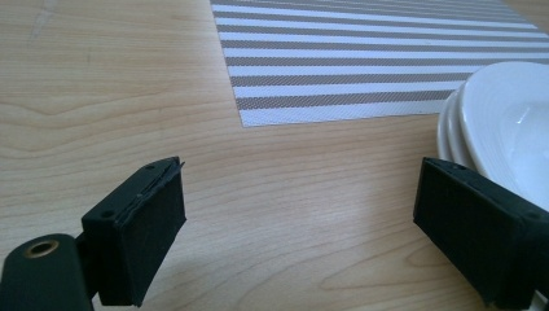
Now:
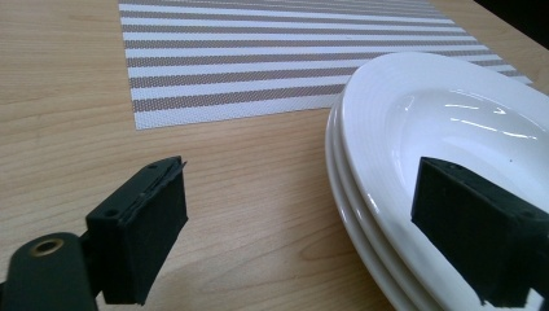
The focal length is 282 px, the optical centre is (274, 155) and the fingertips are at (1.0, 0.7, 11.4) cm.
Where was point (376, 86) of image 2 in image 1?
[490, 94]
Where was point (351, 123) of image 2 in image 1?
[473, 127]
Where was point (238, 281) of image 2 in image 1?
[353, 281]
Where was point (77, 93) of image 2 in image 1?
[187, 89]
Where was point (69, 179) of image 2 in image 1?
[192, 170]
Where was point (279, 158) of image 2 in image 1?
[376, 163]
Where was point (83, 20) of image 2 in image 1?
[184, 19]
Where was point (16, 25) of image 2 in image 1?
[130, 24]
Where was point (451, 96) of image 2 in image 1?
out of view
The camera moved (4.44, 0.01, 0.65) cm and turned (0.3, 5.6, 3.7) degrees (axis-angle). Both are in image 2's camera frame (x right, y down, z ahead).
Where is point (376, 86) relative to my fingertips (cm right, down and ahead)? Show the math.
Same point in image 1: (490, 94)
Lens distortion: small
Corrected for the turn = (490, 94) rotated by (-0.3, -5.6, -3.7) degrees = (445, 87)
Shift in x = 445 − 376 = 69 px
Pixels from centre = 445 − 274 = 171 px
Depth = (focal length × move right − pixels from centre × move ahead) ÷ shift = (282 × 4.44 − 171 × 0.65) ÷ 69 = (1252.08 − 111.15) ÷ 69 = 1140.93 ÷ 69 = 16.5 cm
Right of the camera = (x − centre x) × depth ÷ focal length = (376 − 274) × 16.5 ÷ 282 = 6.0 cm
Down from the camera = (y − centre y) × depth ÷ focal length = (86 − 155) × 16.5 ÷ 282 = -4.0 cm
Offset = (right, down, depth) − fingertips = (6.0, -4.0, 16.5) − (1.0, 0.7, 11.4) = (5.0, -4.7, 5.1) cm
Between the fingers? no
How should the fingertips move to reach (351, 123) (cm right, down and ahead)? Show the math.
Same point in image 1: (473, 127)
Lens distortion: small
Corrected for the turn = (473, 127) rotated by (-0.3, -5.6, -3.7) degrees = (432, 119)
Shift in x = 432 − 351 = 81 px
Pixels from centre = 432 − 274 = 158 px
Depth = (focal length × move right − pixels from centre × move ahead) ÷ shift = (282 × 4.44 − 158 × 0.65) ÷ 81 = (1252.08 − 102.7) ÷ 81 = 1149.38 ÷ 81 = 14.2 cm
Right of the camera = (x − centre x) × depth ÷ focal length = (351 − 274) × 14.2 ÷ 282 = 3.9 cm
Down from the camera = (y − centre y) × depth ÷ focal length = (123 − 155) × 14.2 ÷ 282 = -1.6 cm
Offset = (right, down, depth) − fingertips = (3.9, -1.6, 14.2) − (1.0, 0.7, 11.4) = (2.9, -2.3, 2.8) cm
Between the fingers? no
